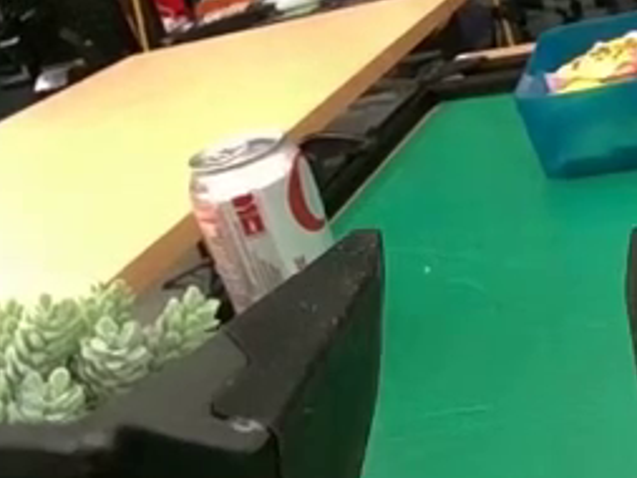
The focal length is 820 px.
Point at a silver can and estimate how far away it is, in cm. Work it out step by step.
Pixel: (258, 197)
Edge pixels: (206, 236), (315, 191)
Size in the image = √((315 − 206)² + (236 − 191)²) = 118 px
True size ≈ 6.2 cm
Depth = focal length × true size ÷ size in the image = 820 × 6.2 ÷ 118 = 43.1 cm
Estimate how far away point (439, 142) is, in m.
0.72
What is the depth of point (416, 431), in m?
0.38
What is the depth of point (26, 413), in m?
0.23
